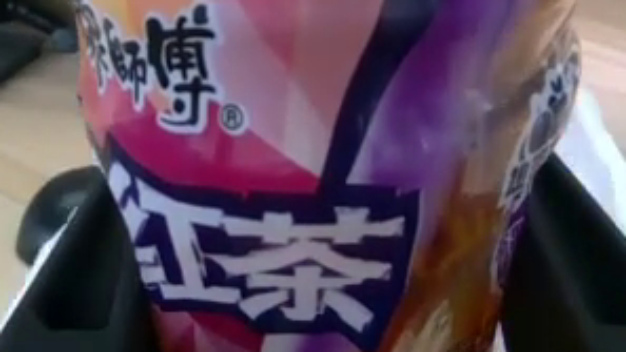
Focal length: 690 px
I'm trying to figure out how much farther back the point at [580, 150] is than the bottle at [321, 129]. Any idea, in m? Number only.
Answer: 0.267
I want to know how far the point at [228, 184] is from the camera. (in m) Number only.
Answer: 0.070
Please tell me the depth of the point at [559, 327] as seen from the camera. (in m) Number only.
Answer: 0.087
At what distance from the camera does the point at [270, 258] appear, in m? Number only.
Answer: 0.075
